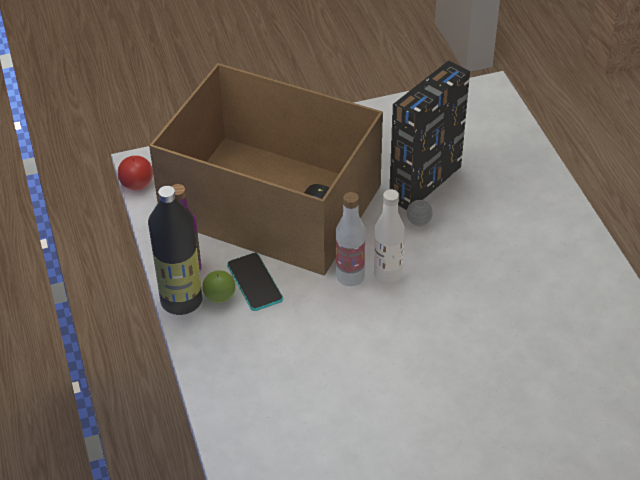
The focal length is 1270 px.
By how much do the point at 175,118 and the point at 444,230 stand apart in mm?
629

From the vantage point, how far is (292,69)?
14.522 feet

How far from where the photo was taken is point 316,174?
2890 mm

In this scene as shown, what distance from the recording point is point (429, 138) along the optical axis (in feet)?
8.886

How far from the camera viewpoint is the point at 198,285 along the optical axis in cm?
258.8

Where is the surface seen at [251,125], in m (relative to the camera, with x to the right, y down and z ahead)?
(-0.157, -0.262, 2.909)

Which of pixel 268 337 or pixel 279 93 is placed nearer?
pixel 268 337

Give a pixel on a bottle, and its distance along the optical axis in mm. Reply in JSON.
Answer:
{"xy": [389, 241], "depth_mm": 2570}

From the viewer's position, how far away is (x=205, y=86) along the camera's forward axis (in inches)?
109.98

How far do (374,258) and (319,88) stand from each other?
1804 millimetres

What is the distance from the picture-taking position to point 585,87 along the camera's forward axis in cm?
434.1

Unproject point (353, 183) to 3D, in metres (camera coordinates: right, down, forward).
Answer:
(0.070, -0.119, 2.669)

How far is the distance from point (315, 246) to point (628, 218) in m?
1.601

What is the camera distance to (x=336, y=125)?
278.9 centimetres

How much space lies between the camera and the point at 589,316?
102.16 inches

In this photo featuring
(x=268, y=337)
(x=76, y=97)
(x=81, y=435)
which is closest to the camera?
(x=268, y=337)

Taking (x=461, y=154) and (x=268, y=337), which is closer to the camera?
(x=268, y=337)

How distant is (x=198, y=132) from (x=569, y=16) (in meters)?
2.214
